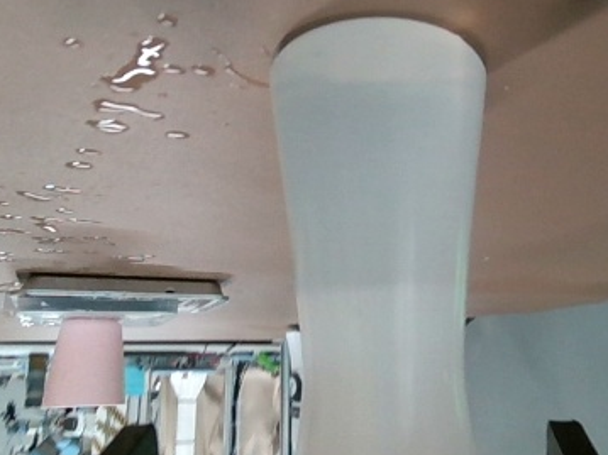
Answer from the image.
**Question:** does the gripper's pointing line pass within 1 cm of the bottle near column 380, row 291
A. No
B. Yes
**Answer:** A

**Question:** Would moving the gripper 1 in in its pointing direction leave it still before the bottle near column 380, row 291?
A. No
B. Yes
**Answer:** A

